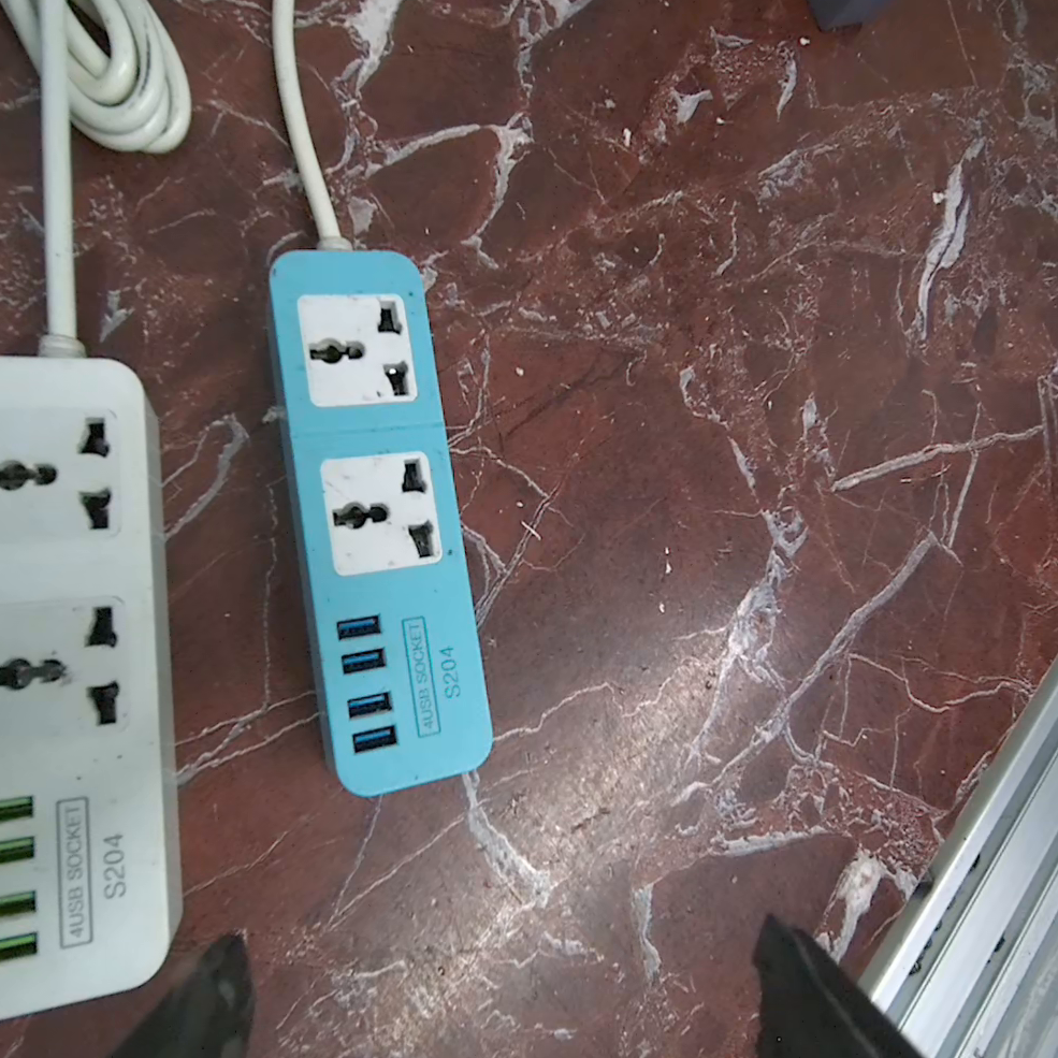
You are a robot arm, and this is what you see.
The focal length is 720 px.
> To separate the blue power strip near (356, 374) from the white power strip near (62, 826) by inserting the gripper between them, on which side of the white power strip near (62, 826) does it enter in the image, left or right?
Right
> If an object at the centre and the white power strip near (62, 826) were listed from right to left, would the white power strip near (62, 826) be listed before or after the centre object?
After
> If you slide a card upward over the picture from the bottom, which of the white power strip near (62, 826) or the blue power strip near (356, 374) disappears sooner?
The white power strip
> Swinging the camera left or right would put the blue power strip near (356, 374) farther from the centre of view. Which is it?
Right
